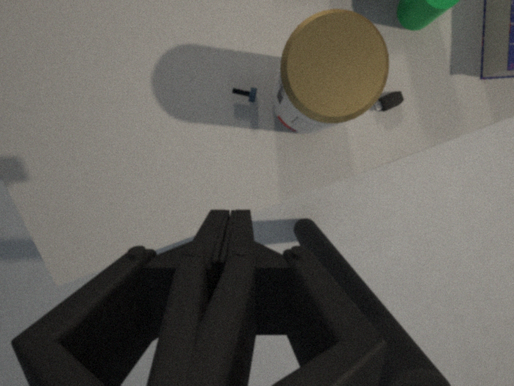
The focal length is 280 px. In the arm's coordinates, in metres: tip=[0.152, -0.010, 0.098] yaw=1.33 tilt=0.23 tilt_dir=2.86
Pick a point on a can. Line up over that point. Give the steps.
Can: pixel (329, 71)
Spot straight below the gripper: (247, 184)
Error right in the image: about 0.059 m
Error up in the image: about 0.087 m
Image right, in the arm's axes = (cos(yaw), sin(yaw)) = (cos(1.33), sin(1.33)) = (0.238, 0.971)
Image up, in the arm's axes = (-sin(yaw), cos(yaw)) = (-0.971, 0.238)
Move = error right * image right + error up * image up = 0.059 * (0.238, 0.971) + 0.087 * (-0.971, 0.238) = (-0.070, 0.078) m
Goal = tip + move = (0.152, -0.010) + (-0.070, 0.078) = (0.082, 0.068) m
Length of the move = sqrt((-0.070)^2 + 0.078^2) = 0.105 m
Lined up before moving (within 0.02 m)? 0.105 >= 0.02, so no
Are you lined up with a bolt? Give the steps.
Bolt: pixel (246, 93)
Spot straight below the gripper: (247, 184)
Error right in the image: about 0.001 m
Error up in the image: about 0.094 m
Image right, in the arm's axes = (cos(yaw), sin(yaw)) = (cos(1.33), sin(1.33)) = (0.238, 0.971)
Image up, in the arm's axes = (-sin(yaw), cos(yaw)) = (-0.971, 0.238)
Move = error right * image right + error up * image up = 0.001 * (0.238, 0.971) + 0.094 * (-0.971, 0.238) = (-0.091, 0.023) m
Goal = tip + move = (0.152, -0.010) + (-0.091, 0.023) = (0.061, 0.013) m
Length of the move = sqrt((-0.091)^2 + 0.023^2) = 0.094 m
Lined up (within 0.02 m)? 0.094 >= 0.02, so no
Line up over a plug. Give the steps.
Plug: pixel (389, 101)
Spot straight below the gripper: (247, 184)
Error right in the image: about 0.147 m
Error up in the image: about 0.085 m
Image right, in the arm's axes = (cos(yaw), sin(yaw)) = (cos(1.33), sin(1.33)) = (0.238, 0.971)
Image up, in the arm's axes = (-sin(yaw), cos(yaw)) = (-0.971, 0.238)
Move = error right * image right + error up * image up = 0.147 * (0.238, 0.971) + 0.085 * (-0.971, 0.238) = (-0.048, 0.163) m
Goal = tip + move = (0.152, -0.010) + (-0.048, 0.163) = (0.104, 0.153) m
Length of the move = sqrt((-0.048)^2 + 0.163^2) = 0.170 m
Lined up before moving (within 0.02 m)? 0.170 >= 0.02, so no
